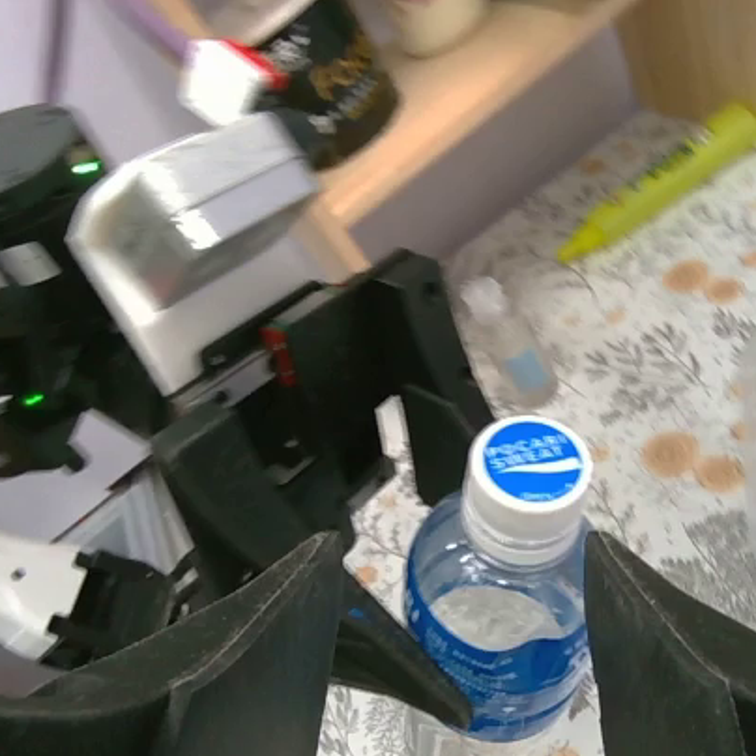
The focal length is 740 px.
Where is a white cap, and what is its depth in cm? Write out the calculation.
Position in the image: (528, 476)
Opposite edges: (510, 565), (540, 418)
Size in pixels = √((540 - 510)² + (565 - 418)²) = 150 px
True size ≈ 3.8 cm
Distance from the camera = focal length · true size / size in pixels = 740 · 3.8 / 150 = 18.7 cm
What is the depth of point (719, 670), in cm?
7.9
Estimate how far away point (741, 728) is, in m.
0.06
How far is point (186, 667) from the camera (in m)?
0.08
